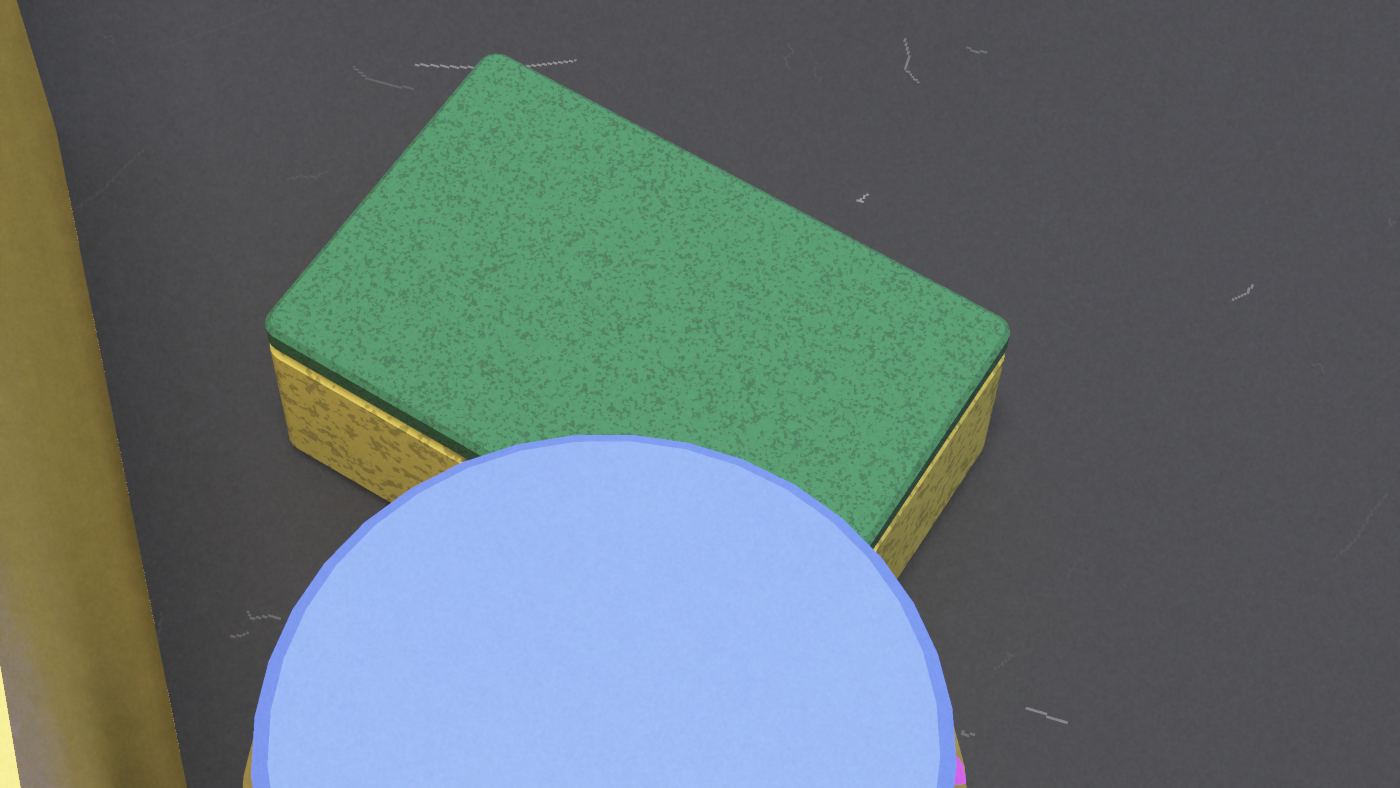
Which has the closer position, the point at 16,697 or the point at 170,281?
the point at 16,697

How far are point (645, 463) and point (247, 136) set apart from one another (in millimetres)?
224

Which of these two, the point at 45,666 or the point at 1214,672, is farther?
the point at 1214,672

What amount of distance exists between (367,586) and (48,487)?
3.9 cm

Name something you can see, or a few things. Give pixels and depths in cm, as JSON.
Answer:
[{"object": "sponge", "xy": [624, 318], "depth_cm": 45.6}]

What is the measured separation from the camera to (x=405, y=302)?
17.98 inches

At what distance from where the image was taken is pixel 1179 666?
1.547 ft

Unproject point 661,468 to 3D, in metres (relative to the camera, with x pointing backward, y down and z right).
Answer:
(-0.320, 0.009, -0.004)

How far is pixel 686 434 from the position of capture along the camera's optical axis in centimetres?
44.5

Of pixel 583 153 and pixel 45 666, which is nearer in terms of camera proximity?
pixel 45 666

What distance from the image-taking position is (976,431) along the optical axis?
47.4 cm

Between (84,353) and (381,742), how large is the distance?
0.166 meters

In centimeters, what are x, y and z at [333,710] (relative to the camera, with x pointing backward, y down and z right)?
(-30.4, 3.5, -4.0)

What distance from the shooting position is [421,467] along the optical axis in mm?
461

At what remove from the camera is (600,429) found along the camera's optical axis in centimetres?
44.5

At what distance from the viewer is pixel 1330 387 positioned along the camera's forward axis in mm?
500

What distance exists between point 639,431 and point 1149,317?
0.370 ft

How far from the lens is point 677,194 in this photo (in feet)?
1.538
